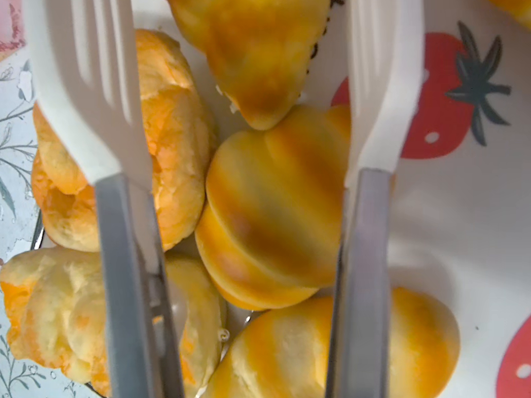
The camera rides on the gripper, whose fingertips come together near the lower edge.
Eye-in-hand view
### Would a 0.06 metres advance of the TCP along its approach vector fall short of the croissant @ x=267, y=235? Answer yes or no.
No.

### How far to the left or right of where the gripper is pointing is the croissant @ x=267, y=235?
Right by 0.005 metres.

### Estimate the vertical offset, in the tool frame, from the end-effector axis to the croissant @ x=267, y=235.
Up by 0.024 metres.

